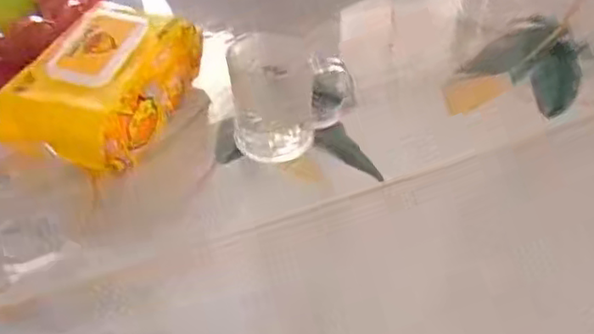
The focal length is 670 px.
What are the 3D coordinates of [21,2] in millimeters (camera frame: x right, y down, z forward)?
(-276, -165, 674)

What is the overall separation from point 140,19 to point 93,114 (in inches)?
4.63

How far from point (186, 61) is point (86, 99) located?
0.416ft

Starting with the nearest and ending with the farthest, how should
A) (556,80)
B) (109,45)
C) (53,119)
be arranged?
(53,119) < (109,45) < (556,80)

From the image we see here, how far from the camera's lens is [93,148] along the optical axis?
0.534m

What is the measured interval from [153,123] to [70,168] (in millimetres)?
87

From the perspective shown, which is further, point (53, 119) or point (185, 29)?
point (185, 29)

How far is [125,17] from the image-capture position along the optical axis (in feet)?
1.991

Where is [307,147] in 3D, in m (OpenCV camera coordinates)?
(0.009, -0.018, 0.593)

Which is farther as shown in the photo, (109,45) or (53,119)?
(109,45)

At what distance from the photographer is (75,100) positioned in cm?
53.5

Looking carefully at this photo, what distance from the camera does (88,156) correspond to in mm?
532

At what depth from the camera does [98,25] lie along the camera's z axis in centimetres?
61.1

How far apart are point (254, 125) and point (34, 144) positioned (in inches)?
7.03

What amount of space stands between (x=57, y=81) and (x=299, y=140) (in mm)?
207

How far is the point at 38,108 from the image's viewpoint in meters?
0.531

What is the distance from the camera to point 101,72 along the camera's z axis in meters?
0.558

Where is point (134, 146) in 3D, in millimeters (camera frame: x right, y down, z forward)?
(-136, -17, 560)

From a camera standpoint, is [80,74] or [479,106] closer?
[80,74]

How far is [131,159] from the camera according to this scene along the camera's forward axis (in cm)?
55.4

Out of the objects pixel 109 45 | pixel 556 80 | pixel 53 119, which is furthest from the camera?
pixel 556 80

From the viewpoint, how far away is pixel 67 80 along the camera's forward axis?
0.549 m

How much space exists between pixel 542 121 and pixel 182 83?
336mm
